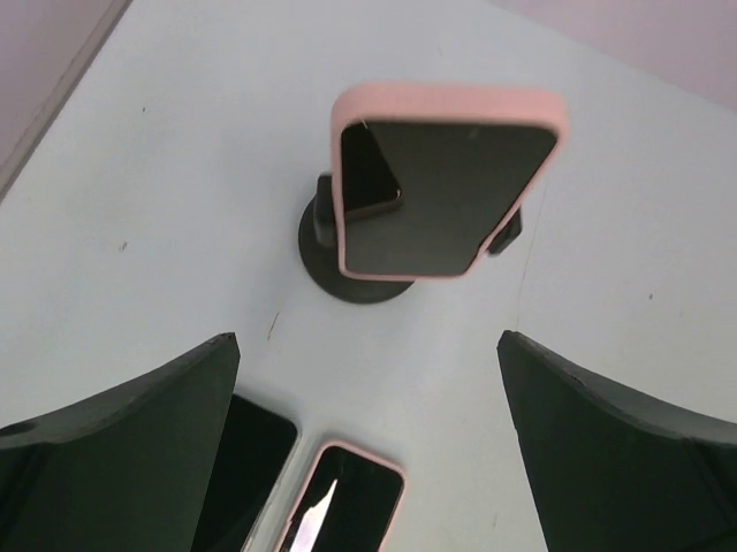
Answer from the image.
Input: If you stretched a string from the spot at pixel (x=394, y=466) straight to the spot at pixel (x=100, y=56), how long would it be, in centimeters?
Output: They're about 43.6 cm apart.
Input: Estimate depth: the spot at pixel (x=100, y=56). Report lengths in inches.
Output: The spot at pixel (x=100, y=56) sits about 15.7 in away.
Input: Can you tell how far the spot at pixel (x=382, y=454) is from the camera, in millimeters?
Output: 362 mm.
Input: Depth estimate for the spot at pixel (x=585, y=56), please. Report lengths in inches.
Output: The camera is 18.0 in from the spot at pixel (x=585, y=56).
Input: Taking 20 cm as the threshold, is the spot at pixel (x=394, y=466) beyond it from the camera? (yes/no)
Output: yes
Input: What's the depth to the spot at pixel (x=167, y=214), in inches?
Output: It's 14.9 in away.
